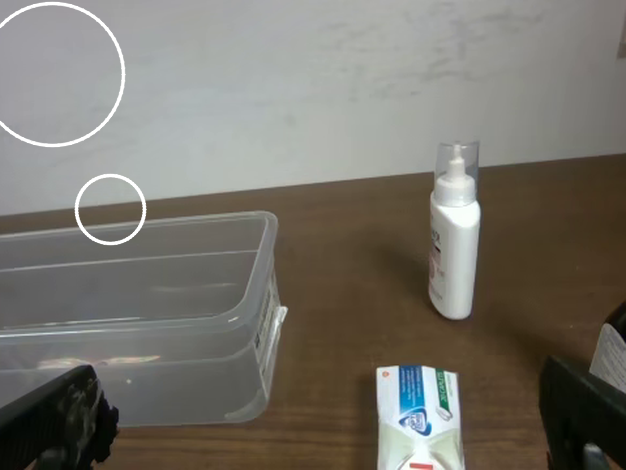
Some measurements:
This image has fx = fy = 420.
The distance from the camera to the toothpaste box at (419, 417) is twenty-four centimetres.
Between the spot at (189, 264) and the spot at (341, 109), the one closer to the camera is the spot at (189, 264).
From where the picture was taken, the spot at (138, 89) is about fifty-seven centimetres away.
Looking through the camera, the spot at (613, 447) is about seven centimetres away.
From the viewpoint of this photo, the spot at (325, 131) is fifty-nine centimetres away.
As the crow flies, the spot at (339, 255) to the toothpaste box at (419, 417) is twenty-three centimetres.
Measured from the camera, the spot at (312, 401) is thirty centimetres away.
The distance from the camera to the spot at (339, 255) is forty-five centimetres.
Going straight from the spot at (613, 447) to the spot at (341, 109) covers fifty-four centimetres.
